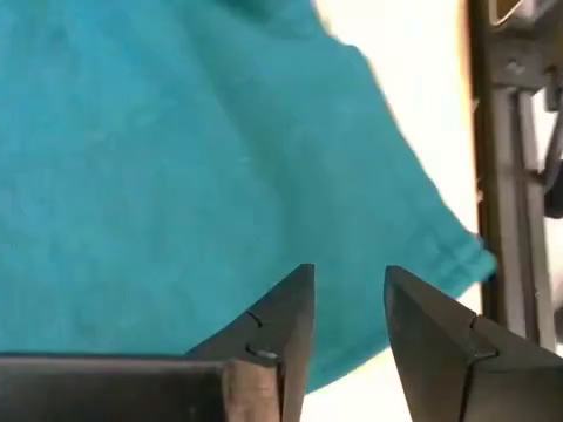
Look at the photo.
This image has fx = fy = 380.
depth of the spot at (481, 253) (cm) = 15.2
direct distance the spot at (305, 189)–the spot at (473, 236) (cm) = 7.4
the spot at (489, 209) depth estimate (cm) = 15.9
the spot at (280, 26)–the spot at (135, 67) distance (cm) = 6.7
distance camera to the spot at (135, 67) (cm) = 16.8
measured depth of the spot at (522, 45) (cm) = 17.0
